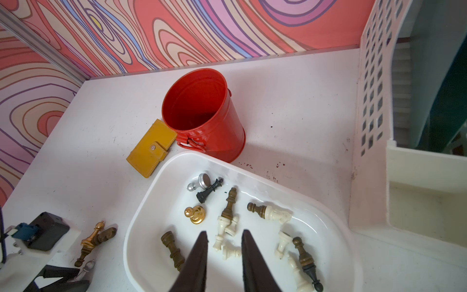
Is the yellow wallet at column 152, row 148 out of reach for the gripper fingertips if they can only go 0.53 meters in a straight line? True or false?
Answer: False.
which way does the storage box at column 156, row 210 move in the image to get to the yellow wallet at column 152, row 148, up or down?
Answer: up
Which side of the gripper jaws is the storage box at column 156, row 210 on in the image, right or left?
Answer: left
